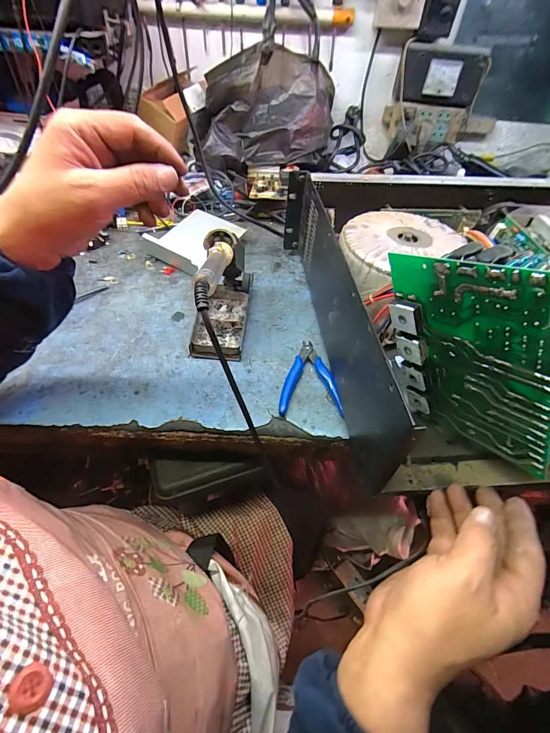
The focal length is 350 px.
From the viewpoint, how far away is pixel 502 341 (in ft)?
0.848

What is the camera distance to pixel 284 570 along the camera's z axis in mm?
567

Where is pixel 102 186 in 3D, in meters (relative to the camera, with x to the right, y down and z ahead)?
(-0.126, -0.132, 0.258)

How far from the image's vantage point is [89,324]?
20.06 inches

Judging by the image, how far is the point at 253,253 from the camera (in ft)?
2.203

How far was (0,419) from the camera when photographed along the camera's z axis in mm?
392

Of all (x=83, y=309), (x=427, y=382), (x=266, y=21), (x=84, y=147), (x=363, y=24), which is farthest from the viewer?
(x=363, y=24)

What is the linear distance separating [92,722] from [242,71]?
3.031 ft

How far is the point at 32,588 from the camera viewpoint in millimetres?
190

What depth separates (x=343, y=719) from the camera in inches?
8.70

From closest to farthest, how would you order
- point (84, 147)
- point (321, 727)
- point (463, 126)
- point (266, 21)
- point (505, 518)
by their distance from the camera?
point (321, 727) < point (84, 147) < point (505, 518) < point (266, 21) < point (463, 126)

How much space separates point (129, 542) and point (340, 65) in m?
1.043

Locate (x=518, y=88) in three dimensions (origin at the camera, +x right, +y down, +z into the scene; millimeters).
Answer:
(556, -637, 806)

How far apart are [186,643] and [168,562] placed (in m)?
0.081

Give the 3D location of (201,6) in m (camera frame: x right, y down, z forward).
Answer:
(-0.153, -0.748, 0.732)

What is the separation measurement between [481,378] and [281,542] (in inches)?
16.72

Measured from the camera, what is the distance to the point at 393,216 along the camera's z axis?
52.0 centimetres

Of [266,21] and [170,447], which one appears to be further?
[266,21]

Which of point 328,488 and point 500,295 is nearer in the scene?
point 500,295

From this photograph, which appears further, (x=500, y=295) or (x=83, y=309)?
(x=83, y=309)

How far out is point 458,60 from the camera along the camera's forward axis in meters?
0.730

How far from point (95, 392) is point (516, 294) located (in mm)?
430

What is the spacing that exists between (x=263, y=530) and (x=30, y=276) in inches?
19.06
